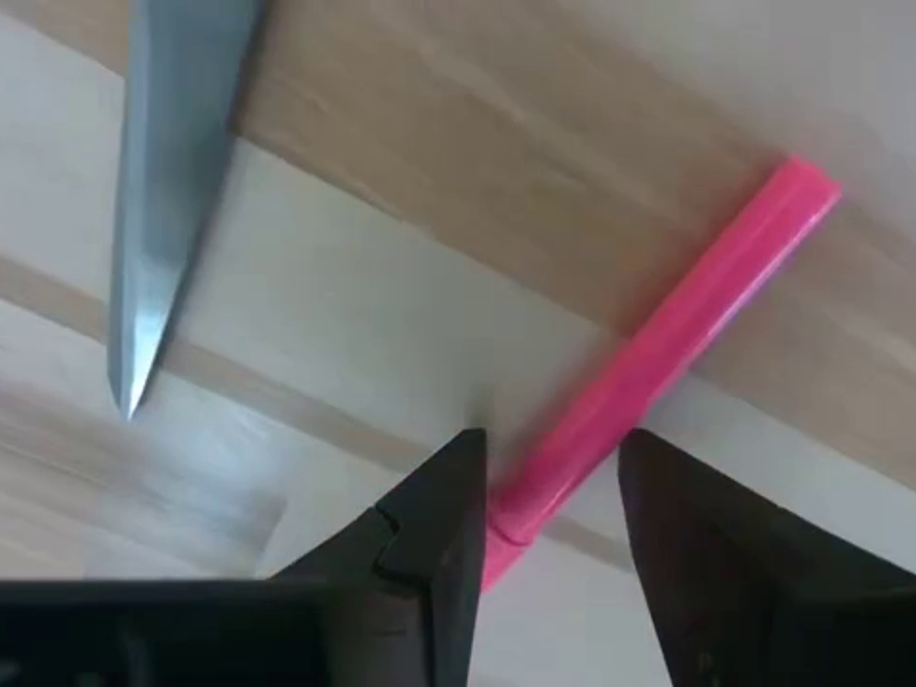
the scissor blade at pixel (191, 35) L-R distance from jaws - 2 in left
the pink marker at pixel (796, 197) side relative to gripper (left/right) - right
